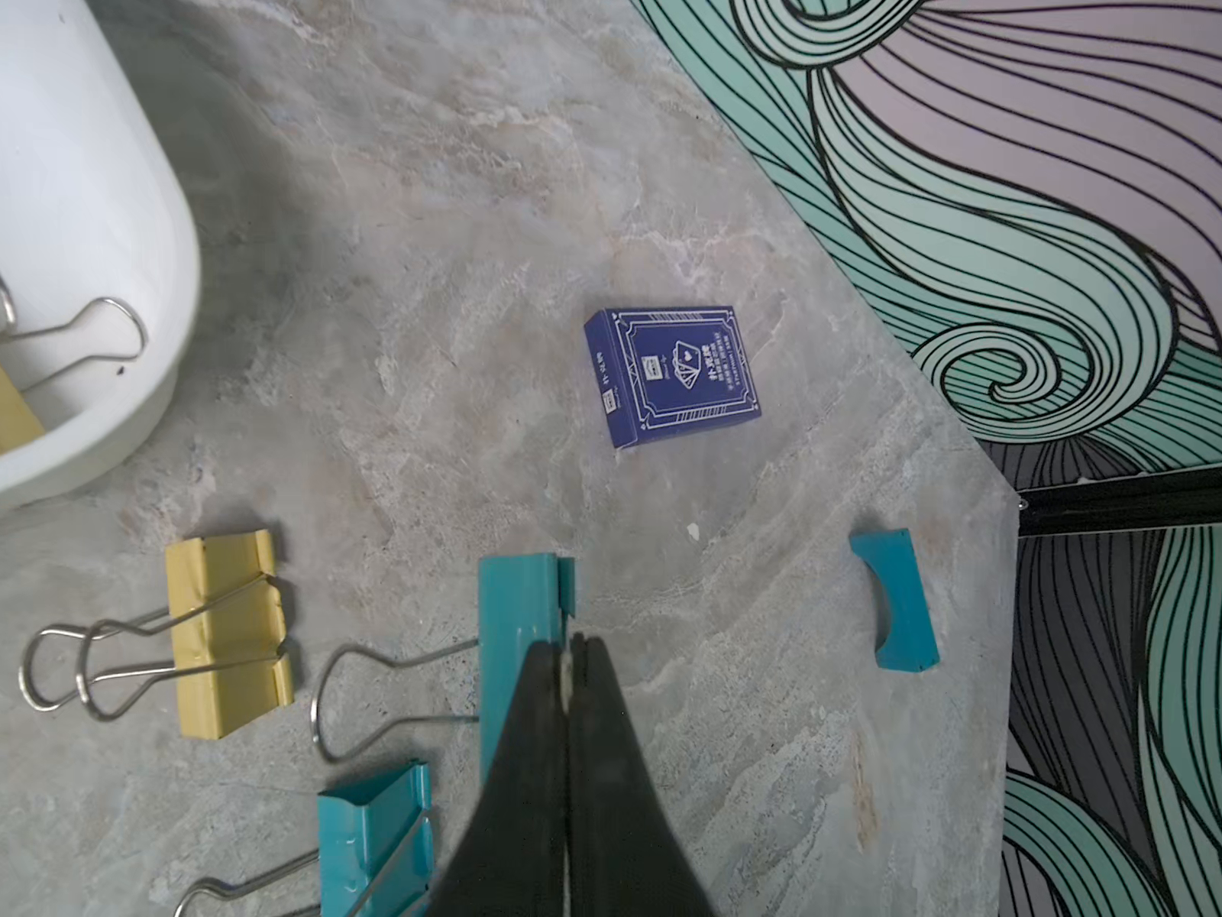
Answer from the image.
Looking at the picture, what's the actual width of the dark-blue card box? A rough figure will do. The dark-blue card box: about 62 mm.
